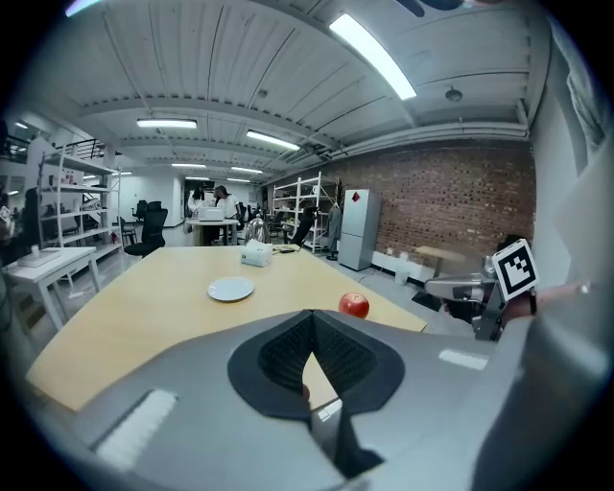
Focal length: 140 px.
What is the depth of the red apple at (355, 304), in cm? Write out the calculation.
Actual size ≈ 7.6 cm
Endpoints: (339, 300), (369, 308)
Size in pixels = √((369 − 339)² + (308 − 300)²) = 31 px
Depth = focal length × actual size ÷ size in pixels = 140 × 7.6 ÷ 31 = 34.3 cm
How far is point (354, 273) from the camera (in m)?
2.550
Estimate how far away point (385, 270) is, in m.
2.695
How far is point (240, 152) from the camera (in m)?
3.683
